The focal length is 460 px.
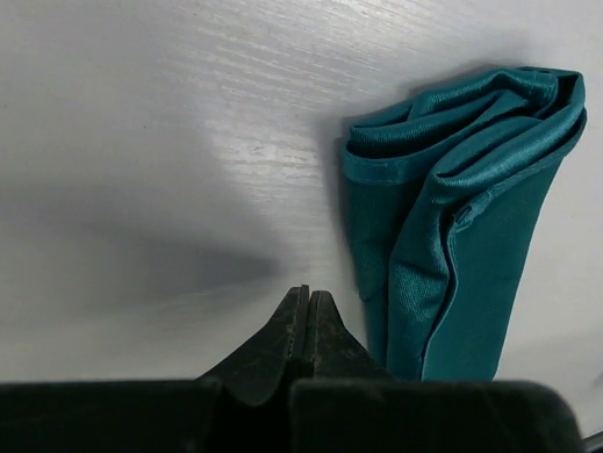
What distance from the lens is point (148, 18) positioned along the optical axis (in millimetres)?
104

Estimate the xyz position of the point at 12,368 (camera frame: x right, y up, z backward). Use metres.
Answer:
(-0.084, -0.041, -0.134)

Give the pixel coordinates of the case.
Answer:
(476,229)

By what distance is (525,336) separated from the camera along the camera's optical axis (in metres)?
0.27

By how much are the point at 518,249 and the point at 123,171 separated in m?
0.16

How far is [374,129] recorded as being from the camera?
13.0 cm

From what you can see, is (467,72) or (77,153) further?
(467,72)

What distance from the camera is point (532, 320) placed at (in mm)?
265

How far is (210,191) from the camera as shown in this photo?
0.432 feet

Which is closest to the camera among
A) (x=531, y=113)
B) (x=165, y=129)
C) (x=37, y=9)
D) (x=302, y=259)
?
(x=37, y=9)

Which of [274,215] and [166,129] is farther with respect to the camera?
[274,215]

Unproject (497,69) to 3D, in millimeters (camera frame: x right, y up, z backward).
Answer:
(62, 49, -141)

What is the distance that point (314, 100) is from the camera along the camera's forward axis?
0.429 feet

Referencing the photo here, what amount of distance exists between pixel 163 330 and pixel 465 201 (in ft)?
0.34

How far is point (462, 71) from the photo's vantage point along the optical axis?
14.7 centimetres

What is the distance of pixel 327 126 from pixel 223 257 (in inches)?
2.04

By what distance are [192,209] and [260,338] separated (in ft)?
0.16

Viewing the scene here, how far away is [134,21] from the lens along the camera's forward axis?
10.3 cm
